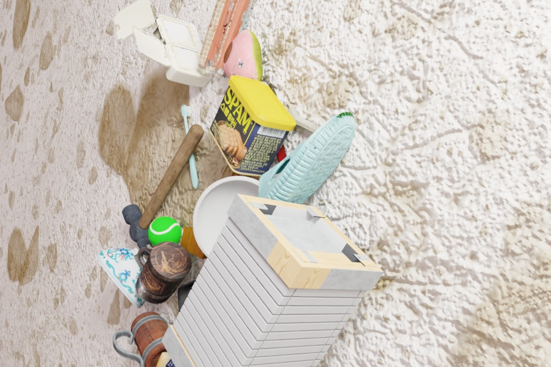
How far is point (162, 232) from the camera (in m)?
1.064
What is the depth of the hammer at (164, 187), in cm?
113.0
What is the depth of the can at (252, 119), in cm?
89.1
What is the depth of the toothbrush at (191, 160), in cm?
110.3
